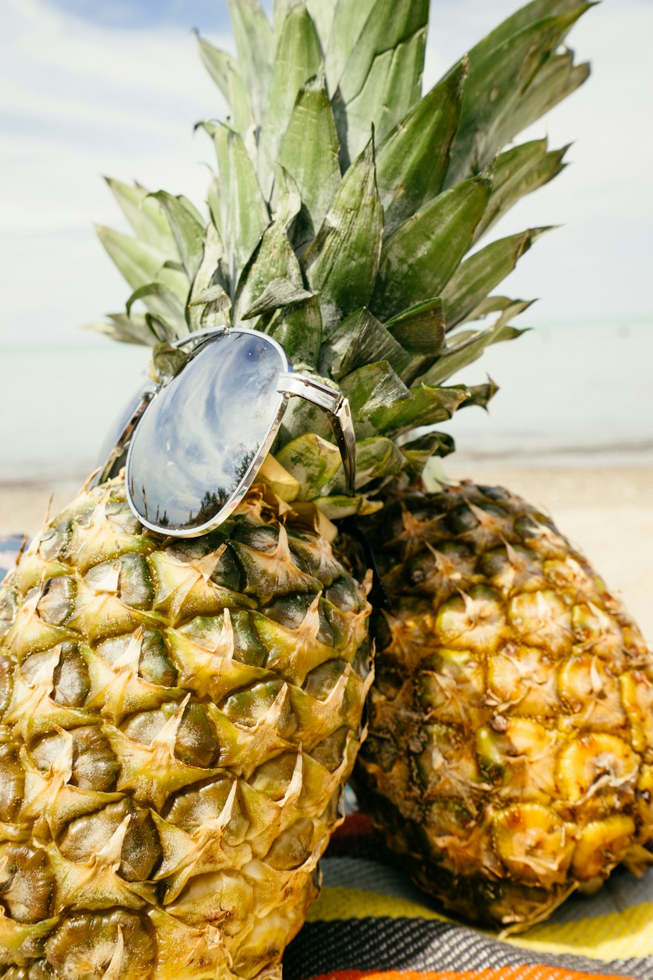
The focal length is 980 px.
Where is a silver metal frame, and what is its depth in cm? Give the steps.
Pixel: (285, 393)
Edge pixels: (99, 477), (345, 399)
Span in pixels = √((345 − 99)² + (477 − 399)²) = 258 px
True span ≈ 8.0 cm
Distance from the camera = focal length × true span / span in pixels = 980 × 8.0 / 258 = 30.4 cm
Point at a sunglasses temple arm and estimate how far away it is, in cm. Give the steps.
Pixel: (333, 413)
Edge pixels: (293, 372), (354, 492)
Span in pixels = √((354 − 293)² + (492 − 372)²) = 135 px
True span ≈ 4.2 cm
Distance from the camera = focal length × true span / span in pixels = 980 × 4.2 / 135 = 30.5 cm
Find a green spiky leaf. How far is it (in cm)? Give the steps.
Pixel: (347, 245)
Edge pixels: (327, 335), (370, 139)
Span in pixels = √((370 − 327)² + (335 − 139)²) = 201 px
True span ≈ 6.8 cm
Distance from the camera = focal length × true span / span in pixels = 980 × 6.8 / 201 = 33.2 cm
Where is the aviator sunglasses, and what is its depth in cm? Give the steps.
Pixel: (211, 429)
Edge pixels: (127, 492), (294, 372)
Span in pixels = √((294 − 127)² + (492 − 372)²) = 206 px
True span ≈ 6.5 cm
Distance from the camera = focal length × true span / span in pixels = 980 × 6.5 / 206 = 30.9 cm
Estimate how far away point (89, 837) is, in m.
0.27
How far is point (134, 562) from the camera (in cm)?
30.3
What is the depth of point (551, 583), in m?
0.39
